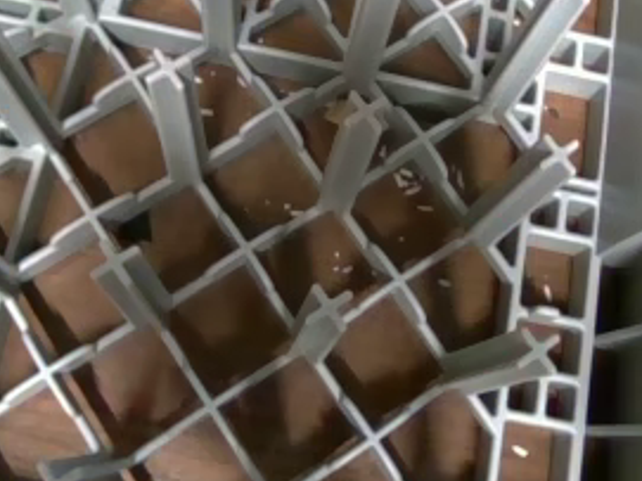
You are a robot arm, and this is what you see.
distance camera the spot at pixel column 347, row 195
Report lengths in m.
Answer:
Around 0.252 meters.
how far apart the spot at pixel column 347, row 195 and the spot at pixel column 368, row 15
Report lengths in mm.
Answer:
Around 58 millimeters.
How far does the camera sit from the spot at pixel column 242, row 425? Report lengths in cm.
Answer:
Around 26.6 centimeters.
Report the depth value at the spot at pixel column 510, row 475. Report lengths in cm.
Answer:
Around 27.0 centimeters.
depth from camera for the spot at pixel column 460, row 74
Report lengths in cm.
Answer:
Around 30.1 centimeters.
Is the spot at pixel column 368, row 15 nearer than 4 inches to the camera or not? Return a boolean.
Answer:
False
